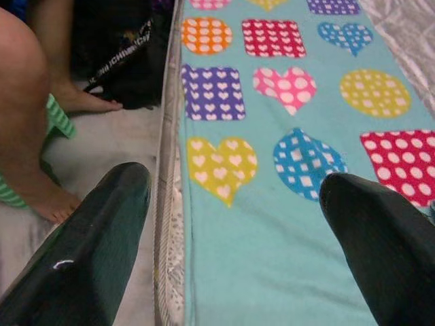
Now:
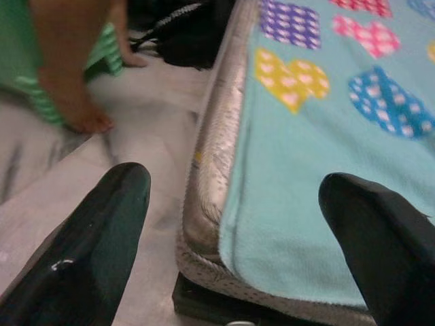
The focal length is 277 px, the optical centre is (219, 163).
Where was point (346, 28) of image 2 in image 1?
[266, 83]
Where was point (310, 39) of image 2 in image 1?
[235, 106]
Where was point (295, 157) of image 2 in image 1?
[235, 256]
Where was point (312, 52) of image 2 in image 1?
[238, 124]
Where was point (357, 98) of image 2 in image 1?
[282, 170]
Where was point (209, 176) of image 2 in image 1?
[167, 297]
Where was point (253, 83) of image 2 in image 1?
[189, 185]
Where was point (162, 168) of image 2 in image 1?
hidden
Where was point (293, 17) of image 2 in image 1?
[217, 84]
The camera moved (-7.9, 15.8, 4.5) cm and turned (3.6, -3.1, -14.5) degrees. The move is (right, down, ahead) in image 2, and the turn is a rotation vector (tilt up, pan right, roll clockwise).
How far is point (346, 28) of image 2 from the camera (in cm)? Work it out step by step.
Match in image 1: (266, 83)
Lens distortion: small
Without the rotation = (266, 83) rotated by (-3.6, 3.1, 14.5) degrees = (297, 117)
Disparity in y = 117 − 28 = 89 px
Pixels from centre = 117 − 163 = -46 px
Depth = (focal length × move down − pixels from centre × move ahead) / disparity = (277 × 15.8 − (-46) × 4.5) / 89 = (4376.6 − (-207)) / 89 = 4583.6 / 89 = 51.5 cm
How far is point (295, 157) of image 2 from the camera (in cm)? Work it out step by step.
Match in image 1: (235, 256)
Lens distortion: small
Without the rotation = (235, 256) rotated by (-3.6, 3.1, 14.5) degrees = (224, 279)
Disparity in y = 279 − 157 = 122 px
Pixels from centre = 279 − 163 = 116 px
Depth = (focal length × move down − pixels from centre × move ahead) / disparity = (277 × 15.8 − 116 × 4.5) / 122 = (4376.6 − 522) / 122 = 3854.6 / 122 = 31.6 cm
